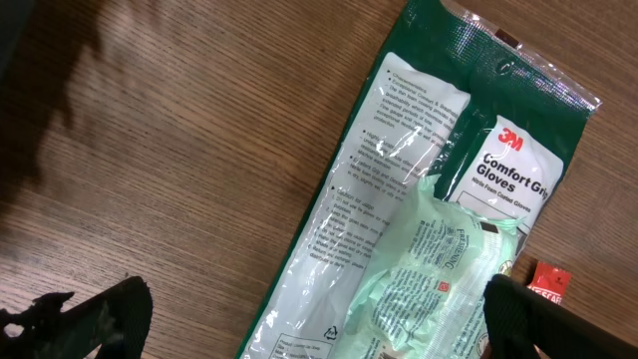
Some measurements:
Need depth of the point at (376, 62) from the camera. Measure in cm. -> 17.4 cm.
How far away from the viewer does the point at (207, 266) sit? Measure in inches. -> 7.0 in.
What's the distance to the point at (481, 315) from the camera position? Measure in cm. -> 15.8 cm.
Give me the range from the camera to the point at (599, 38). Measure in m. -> 0.198 m.
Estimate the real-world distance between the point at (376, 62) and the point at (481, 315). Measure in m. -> 0.140 m.
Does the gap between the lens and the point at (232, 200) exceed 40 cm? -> No.
